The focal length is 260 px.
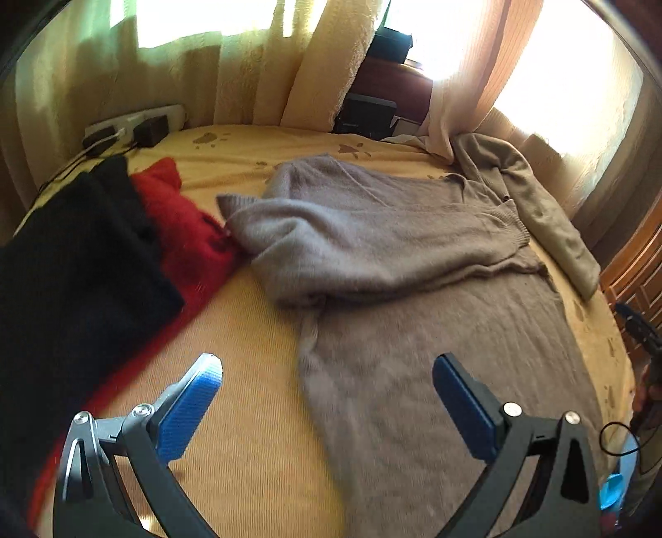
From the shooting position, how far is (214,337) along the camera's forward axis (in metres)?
0.150

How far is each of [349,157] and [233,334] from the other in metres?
0.280

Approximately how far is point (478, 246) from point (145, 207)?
316 mm

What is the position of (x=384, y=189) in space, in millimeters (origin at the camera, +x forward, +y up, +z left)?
(287, 110, -70)

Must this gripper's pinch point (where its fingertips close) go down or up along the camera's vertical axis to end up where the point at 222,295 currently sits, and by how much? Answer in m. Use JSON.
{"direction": "up", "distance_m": 0.025}

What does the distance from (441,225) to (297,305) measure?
7.75 inches

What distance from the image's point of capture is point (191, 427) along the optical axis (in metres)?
0.071

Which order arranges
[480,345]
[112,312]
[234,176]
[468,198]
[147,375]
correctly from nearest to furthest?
[112,312], [147,375], [480,345], [234,176], [468,198]

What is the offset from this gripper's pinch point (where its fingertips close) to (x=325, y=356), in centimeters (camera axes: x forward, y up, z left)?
(2.3, -1.2, 0.0)

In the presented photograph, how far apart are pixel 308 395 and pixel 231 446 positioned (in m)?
0.056

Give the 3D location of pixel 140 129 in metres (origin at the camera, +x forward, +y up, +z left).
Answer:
(0.248, 0.223, 0.273)

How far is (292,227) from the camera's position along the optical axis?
16.7cm

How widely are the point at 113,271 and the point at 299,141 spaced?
31.1 cm

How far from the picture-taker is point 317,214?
18.3cm

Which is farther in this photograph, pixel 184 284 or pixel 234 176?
pixel 234 176

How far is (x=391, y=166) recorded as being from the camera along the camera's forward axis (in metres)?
0.327

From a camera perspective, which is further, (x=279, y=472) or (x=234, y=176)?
(x=234, y=176)

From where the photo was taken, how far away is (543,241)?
1.104ft

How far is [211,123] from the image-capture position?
331 mm

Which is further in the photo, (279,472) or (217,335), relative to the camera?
(217,335)

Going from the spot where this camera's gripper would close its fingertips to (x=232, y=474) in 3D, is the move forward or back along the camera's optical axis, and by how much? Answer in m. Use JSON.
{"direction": "back", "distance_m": 0.028}

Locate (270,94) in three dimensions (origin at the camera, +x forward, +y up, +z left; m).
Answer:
(0.298, 0.279, 0.083)

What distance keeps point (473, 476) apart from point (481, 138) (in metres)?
0.528

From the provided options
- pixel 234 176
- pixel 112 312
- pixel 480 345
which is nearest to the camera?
pixel 112 312

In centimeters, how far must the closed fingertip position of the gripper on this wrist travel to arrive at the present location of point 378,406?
5.1

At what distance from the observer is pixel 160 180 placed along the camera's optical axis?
16.7cm

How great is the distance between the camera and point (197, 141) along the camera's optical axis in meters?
0.298
